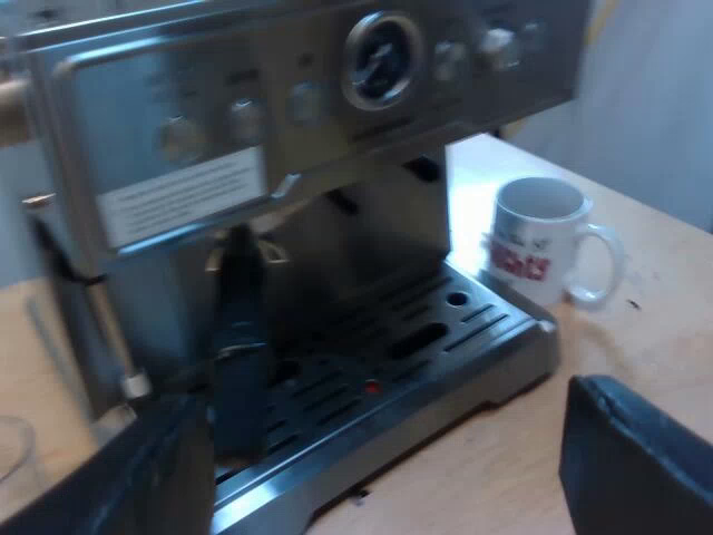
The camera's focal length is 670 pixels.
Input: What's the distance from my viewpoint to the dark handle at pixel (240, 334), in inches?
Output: 11.3
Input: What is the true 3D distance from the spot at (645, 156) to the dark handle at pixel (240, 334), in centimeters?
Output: 136.7
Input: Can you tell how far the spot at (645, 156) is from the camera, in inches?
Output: 57.2
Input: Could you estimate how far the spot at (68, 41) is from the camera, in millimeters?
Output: 230
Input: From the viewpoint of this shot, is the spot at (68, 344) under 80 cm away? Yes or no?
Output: yes
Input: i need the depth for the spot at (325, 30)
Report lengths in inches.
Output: 11.4
